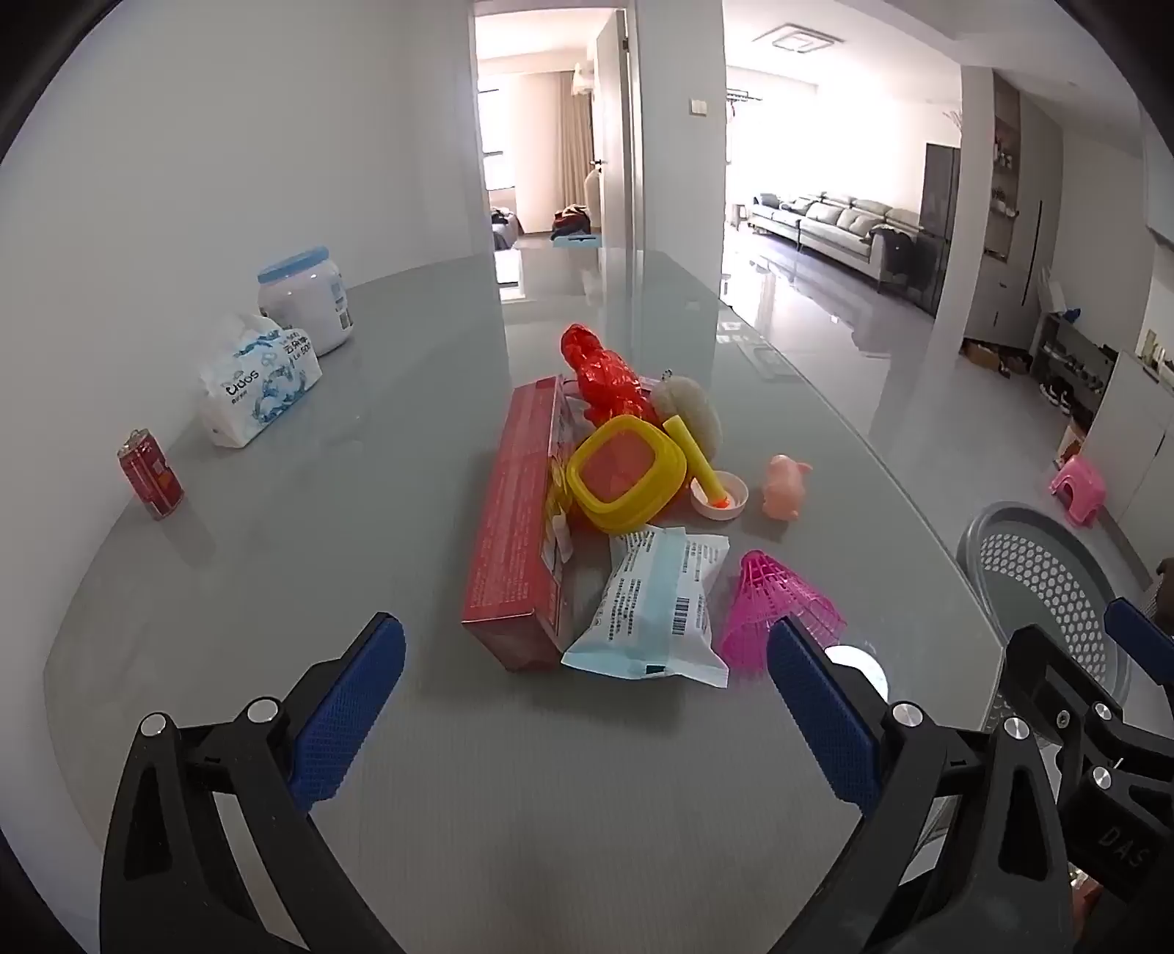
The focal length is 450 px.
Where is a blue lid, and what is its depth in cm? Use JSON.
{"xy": [295, 264], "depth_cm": 48.8}
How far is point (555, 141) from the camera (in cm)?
440.0
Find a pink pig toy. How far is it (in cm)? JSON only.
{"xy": [786, 489], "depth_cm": 27.4}
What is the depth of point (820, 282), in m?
3.493
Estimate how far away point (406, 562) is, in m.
0.278
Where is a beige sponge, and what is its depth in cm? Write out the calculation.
Pixel: (694, 412)
Edges: (657, 381), (720, 438)
Span in the image = √((720 - 657)² + (438 - 381)²) = 85 px
Physical span ≈ 5.9 cm
Depth = focal length · physical span / span in the image = 450 · 5.9 / 85 = 31.2 cm
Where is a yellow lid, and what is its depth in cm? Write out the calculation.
Pixel: (624, 474)
Edges: (585, 513), (664, 433)
Span in the image = √((664 - 585)² + (513 - 433)²) = 112 px
Physical span ≈ 6.5 cm
Depth = focal length · physical span / span in the image = 450 · 6.5 / 112 = 26.1 cm
